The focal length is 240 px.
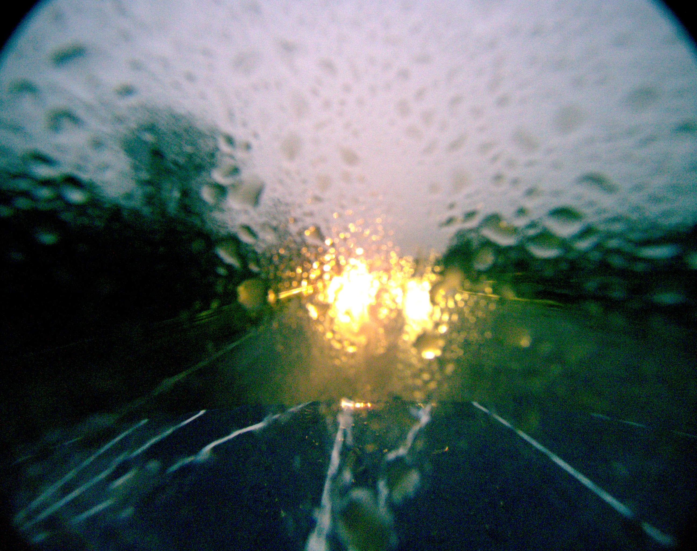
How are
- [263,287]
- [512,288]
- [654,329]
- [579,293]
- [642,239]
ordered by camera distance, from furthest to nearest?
1. [642,239]
2. [263,287]
3. [512,288]
4. [579,293]
5. [654,329]

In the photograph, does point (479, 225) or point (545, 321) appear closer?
point (545, 321)

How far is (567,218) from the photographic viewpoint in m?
70.1

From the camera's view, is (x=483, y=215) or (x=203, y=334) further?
(x=483, y=215)

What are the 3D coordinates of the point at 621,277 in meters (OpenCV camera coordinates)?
(10.02, -0.03, 9.02)

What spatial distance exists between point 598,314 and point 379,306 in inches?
331

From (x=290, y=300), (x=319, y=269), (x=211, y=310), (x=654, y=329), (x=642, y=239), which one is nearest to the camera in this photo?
(x=654, y=329)

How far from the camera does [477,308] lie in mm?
10979

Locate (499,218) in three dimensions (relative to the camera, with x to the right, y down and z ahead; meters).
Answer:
(38.49, -15.28, 62.99)

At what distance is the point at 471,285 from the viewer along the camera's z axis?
20756 mm

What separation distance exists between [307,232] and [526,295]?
2625 inches

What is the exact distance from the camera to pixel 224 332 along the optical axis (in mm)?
7530

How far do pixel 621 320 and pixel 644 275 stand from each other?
1.92 m

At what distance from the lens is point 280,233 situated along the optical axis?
6672 centimetres

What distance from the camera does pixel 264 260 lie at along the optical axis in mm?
31390

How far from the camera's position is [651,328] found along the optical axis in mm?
6549

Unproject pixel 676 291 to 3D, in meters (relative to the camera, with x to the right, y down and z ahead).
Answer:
(9.88, 0.40, 7.41)

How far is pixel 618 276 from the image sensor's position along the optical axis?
917 centimetres

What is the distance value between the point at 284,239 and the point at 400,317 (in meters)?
51.6

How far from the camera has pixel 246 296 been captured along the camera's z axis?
3056cm

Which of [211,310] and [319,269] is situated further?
[319,269]

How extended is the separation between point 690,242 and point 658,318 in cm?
8932

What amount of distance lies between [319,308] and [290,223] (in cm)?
4716
